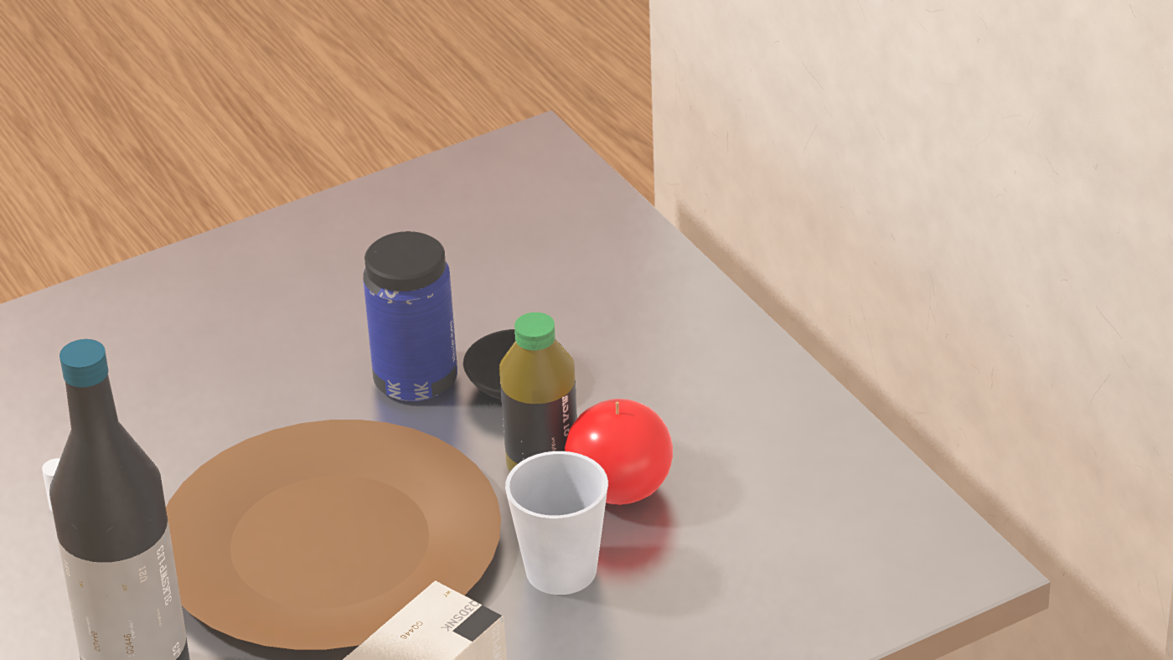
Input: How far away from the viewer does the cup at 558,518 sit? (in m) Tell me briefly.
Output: Roughly 2.20 m from the viewpoint.
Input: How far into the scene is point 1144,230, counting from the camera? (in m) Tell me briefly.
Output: 2.19 m.
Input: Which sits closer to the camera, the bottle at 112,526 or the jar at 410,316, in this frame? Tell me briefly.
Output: That's the bottle.
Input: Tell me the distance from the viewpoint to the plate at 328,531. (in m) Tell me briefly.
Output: 2.32 m, roughly.
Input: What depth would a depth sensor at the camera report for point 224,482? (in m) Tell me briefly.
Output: It's roughly 2.36 m from the lens.
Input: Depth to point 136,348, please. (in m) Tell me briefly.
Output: It's 2.52 m away.
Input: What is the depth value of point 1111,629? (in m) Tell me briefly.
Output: Close to 2.43 m.
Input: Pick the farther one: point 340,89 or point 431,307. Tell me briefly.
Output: Point 340,89, it's more distant.
